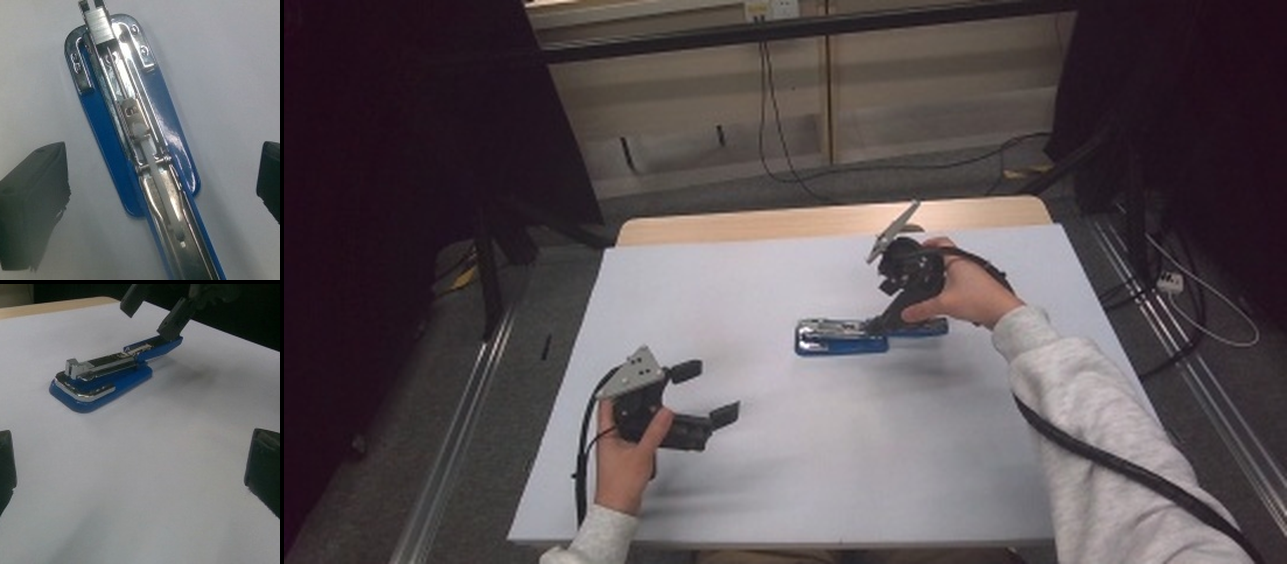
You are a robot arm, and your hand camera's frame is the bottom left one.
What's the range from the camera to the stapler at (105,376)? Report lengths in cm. 27.0 centimeters
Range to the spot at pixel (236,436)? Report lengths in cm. 28.5 centimeters
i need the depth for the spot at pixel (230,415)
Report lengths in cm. 31.6 centimeters
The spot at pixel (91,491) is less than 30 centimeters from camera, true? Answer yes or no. yes
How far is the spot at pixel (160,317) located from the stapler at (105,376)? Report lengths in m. 0.368 meters
